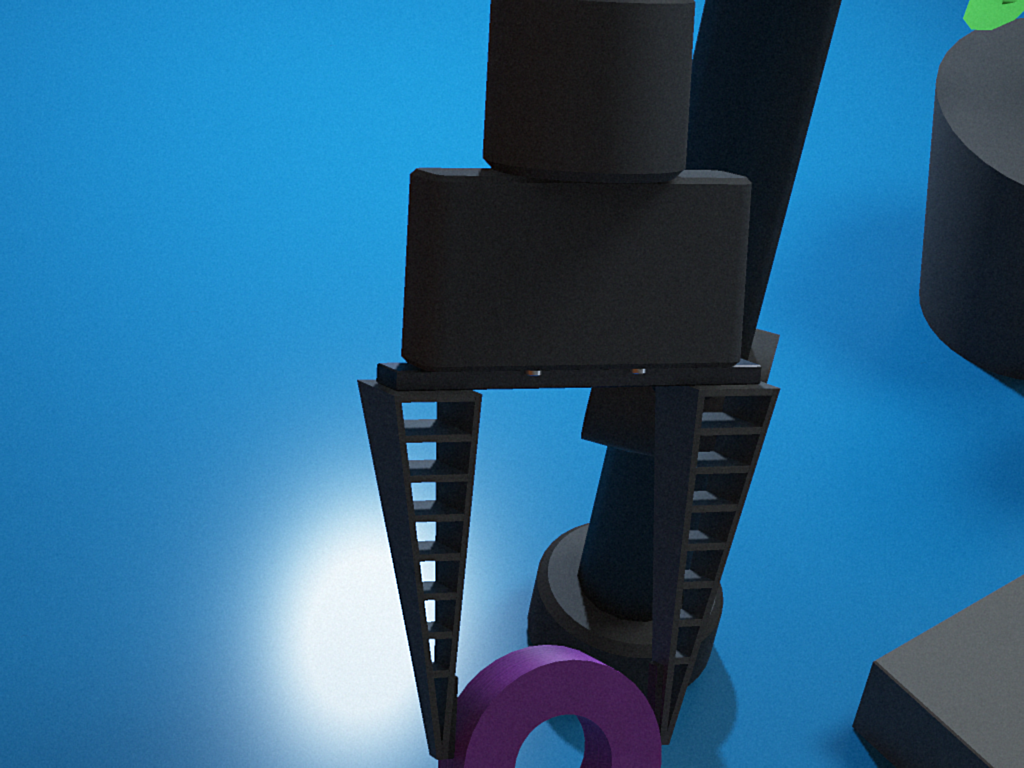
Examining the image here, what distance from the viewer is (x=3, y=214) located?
166.1cm

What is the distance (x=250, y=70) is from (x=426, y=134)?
0.095 m

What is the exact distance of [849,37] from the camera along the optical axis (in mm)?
1862

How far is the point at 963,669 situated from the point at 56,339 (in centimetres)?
43.5

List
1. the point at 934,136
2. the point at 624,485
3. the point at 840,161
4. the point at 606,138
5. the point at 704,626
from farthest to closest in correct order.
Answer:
the point at 840,161, the point at 934,136, the point at 624,485, the point at 704,626, the point at 606,138

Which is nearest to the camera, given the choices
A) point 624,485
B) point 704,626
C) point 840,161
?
point 704,626

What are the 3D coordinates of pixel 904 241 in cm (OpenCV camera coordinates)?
(19.3, -7.0, 174.6)

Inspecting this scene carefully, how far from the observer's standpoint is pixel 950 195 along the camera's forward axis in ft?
5.359

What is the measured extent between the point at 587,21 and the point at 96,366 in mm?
635

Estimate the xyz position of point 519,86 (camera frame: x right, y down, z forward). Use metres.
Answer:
(0.002, -0.085, 1.014)

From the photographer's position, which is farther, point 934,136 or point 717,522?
point 934,136

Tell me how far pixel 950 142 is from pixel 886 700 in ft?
0.922

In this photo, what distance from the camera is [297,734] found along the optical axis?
1.455m

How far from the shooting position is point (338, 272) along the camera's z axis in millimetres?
1666

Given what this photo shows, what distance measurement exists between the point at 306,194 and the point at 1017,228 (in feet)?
1.120

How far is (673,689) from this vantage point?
1.080 m

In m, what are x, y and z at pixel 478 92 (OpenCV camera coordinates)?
(-0.017, -0.146, 1.782)

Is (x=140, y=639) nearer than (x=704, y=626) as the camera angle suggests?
No

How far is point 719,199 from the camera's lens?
3.432 ft

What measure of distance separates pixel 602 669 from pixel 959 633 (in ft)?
1.523

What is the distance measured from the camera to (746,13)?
4.006ft

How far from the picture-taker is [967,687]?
4.828ft

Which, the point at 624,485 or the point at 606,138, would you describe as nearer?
the point at 606,138
